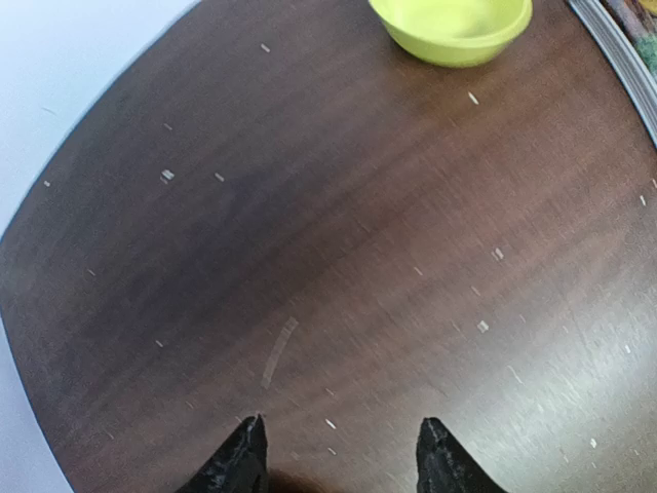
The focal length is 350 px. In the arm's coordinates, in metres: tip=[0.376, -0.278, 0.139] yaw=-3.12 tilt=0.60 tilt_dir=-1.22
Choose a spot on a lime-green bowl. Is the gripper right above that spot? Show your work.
Lime-green bowl: pixel (434, 31)
Going straight down, the gripper lands at: (381, 364)
Gap right in the image: about 0.049 m
Gap up in the image: about 0.244 m
Image right, in the arm's axes = (cos(yaw), sin(yaw)) = (cos(-3.12), sin(-3.12)) = (-1.000, -0.022)
Image up, in the arm's axes = (-sin(yaw), cos(yaw)) = (0.022, -1.000)
Move = gap right * image right + gap up * image up = 0.049 * (-1.000, -0.022) + 0.244 * (0.022, -1.000) = (-0.044, -0.245) m
Goal = tip + move = (0.376, -0.278) + (-0.044, -0.245) = (0.332, -0.523) m
Length of the move = sqrt((-0.044)^2 + (-0.245)^2) = 0.249 m
Lined up (within 0.02 m)? 0.249 >= 0.02, so no
